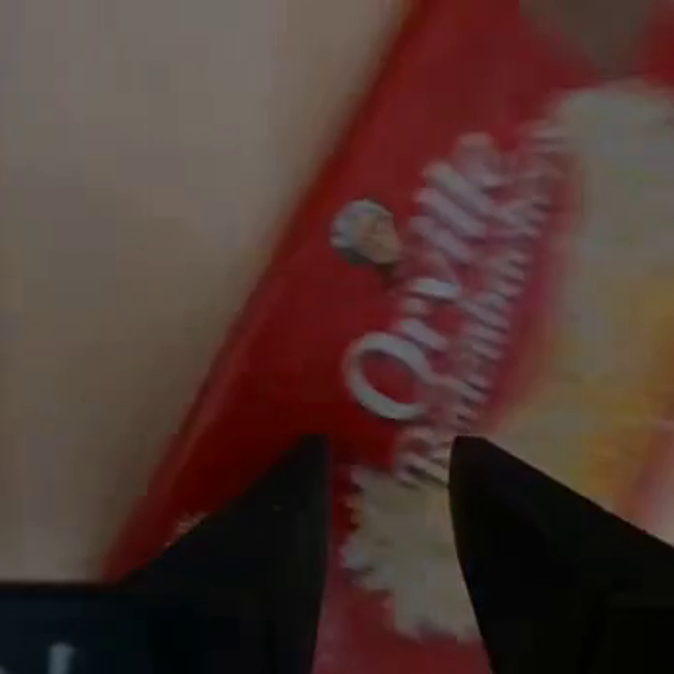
- how to center the jaws on the red packet at x=527, y=330? left or right, up or down, how much
[inches] Round it.
- Roughly 1 in to the right and 1 in up.
- i need the depth for the red packet at x=527, y=330
[inches] Round it.
- The red packet at x=527, y=330 sits about 5 in away.
